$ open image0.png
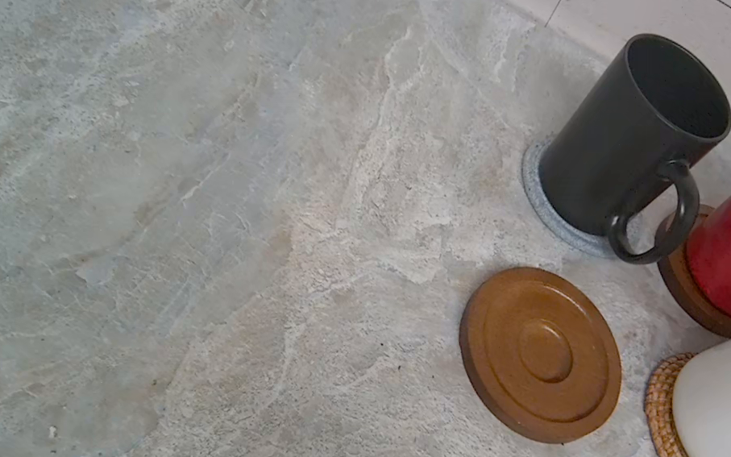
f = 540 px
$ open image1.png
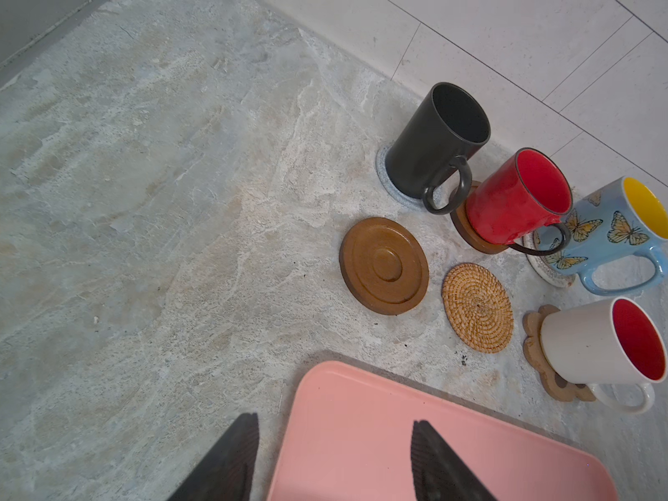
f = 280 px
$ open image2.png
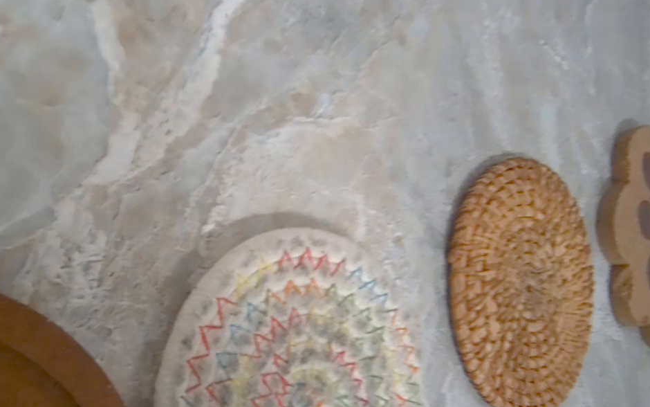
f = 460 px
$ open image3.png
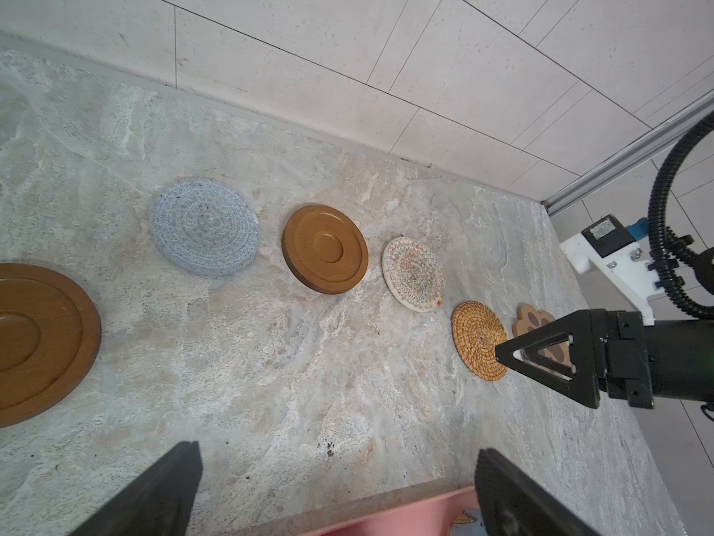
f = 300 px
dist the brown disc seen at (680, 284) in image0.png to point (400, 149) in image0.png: 23.1 centimetres.
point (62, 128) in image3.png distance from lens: 28.2 centimetres.
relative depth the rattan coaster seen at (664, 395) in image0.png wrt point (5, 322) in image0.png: 7.0 centimetres.
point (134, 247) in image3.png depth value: 26.8 centimetres.
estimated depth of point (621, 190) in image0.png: 36.6 centimetres.
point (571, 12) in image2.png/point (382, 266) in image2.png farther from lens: Point (571, 12) in image2.png.
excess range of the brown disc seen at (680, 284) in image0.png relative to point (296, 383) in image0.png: 10.5 centimetres.
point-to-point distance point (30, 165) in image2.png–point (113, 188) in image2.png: 2.1 centimetres.
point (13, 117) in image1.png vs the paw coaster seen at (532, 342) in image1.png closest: Point (13, 117) in image1.png.
